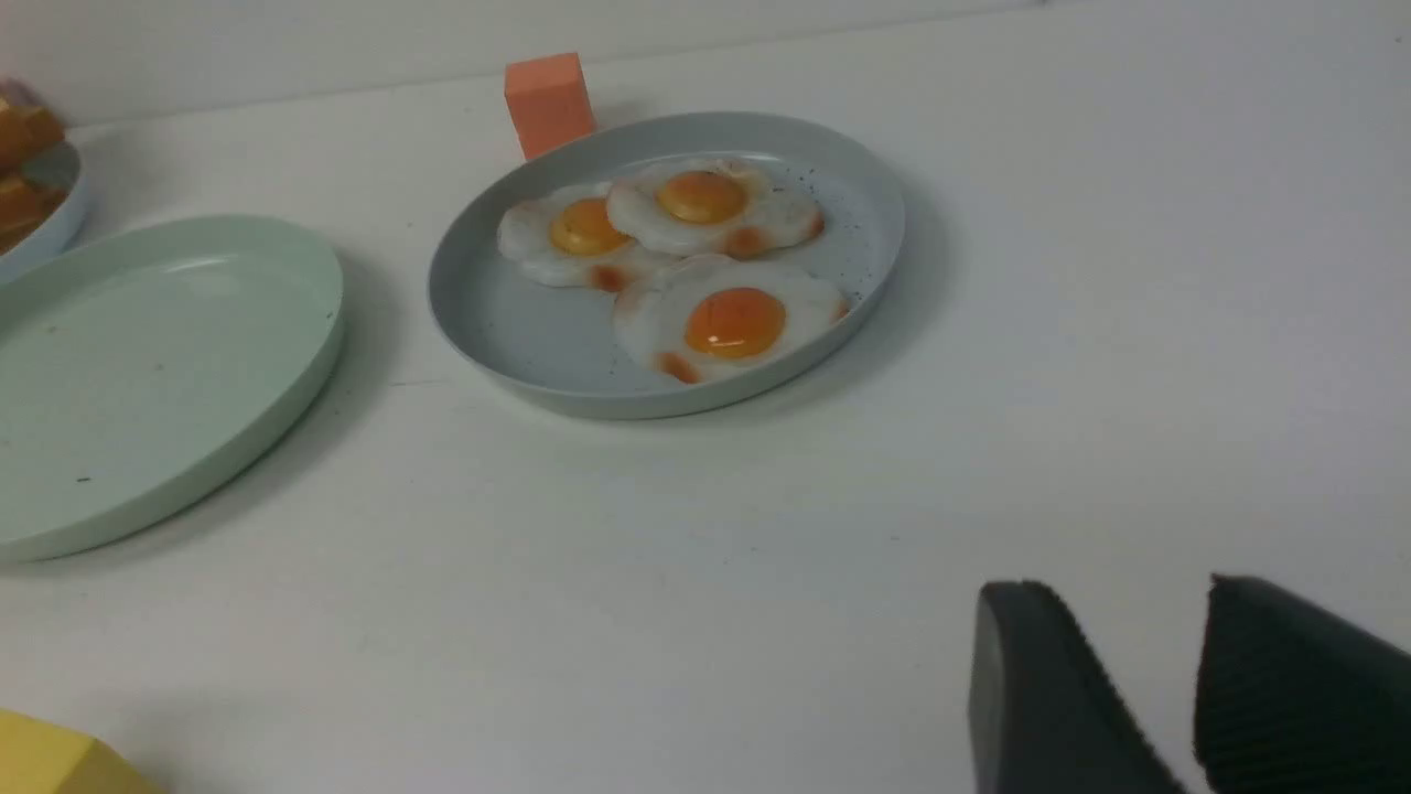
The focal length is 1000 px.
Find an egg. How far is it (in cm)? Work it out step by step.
Location: (733, 320)
Edges: (624, 349), (814, 276)
Span in the image = √((814 - 624)² + (349 - 276)²) = 204 px
Real span ≈ 7.8 cm
Distance from the camera = focal length × real span / span in the image = 1000 × 7.8 / 204 = 38.2 cm
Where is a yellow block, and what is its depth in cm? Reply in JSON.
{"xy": [54, 761], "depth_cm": 23.6}
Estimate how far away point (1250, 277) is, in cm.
35.3
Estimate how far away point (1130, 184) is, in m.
0.404
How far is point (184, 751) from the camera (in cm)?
27.6
